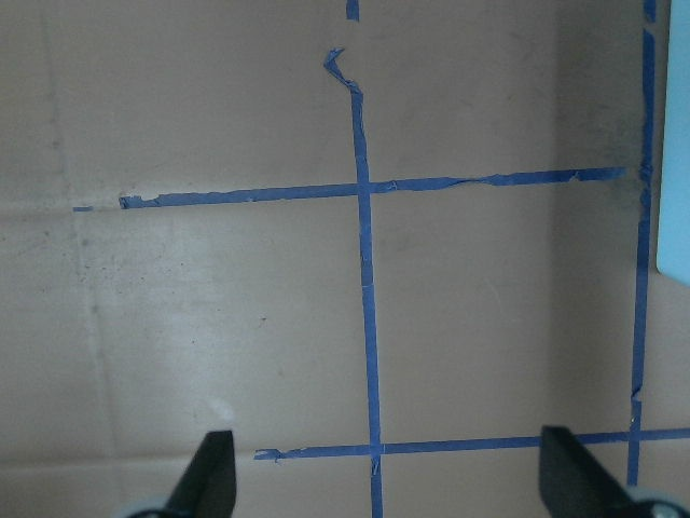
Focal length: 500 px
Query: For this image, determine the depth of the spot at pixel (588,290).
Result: 43.8 cm
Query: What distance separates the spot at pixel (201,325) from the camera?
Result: 44.7 cm
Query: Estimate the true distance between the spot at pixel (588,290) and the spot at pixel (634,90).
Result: 17.1 cm
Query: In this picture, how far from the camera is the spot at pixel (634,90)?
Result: 40.8 cm
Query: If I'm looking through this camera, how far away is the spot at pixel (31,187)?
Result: 42.7 cm
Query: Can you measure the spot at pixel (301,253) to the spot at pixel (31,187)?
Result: 23.8 cm
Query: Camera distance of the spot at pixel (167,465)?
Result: 47.2 cm
